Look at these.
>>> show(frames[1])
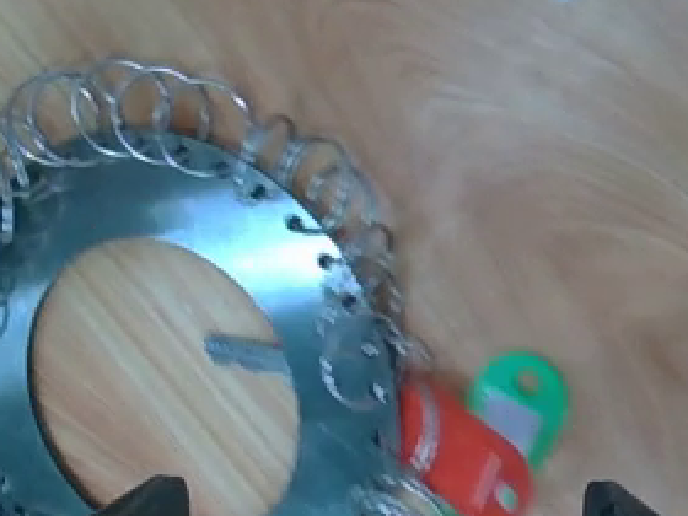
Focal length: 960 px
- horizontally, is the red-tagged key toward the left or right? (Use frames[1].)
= right
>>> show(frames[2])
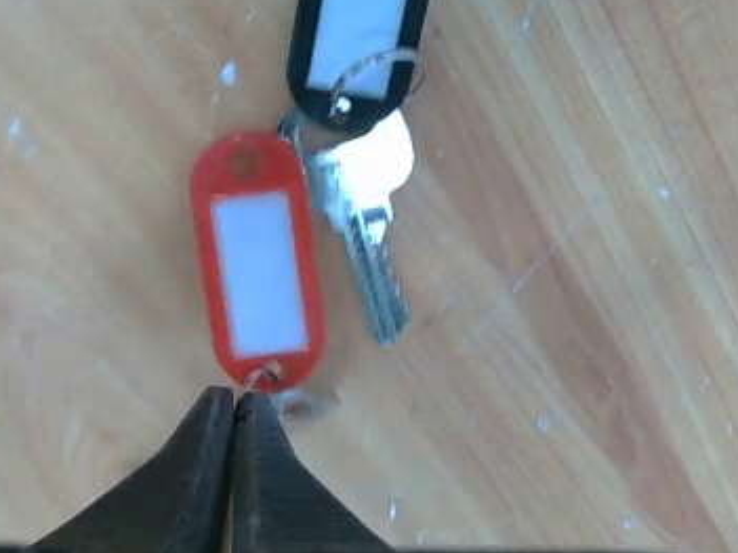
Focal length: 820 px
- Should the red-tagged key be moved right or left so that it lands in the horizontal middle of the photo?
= right
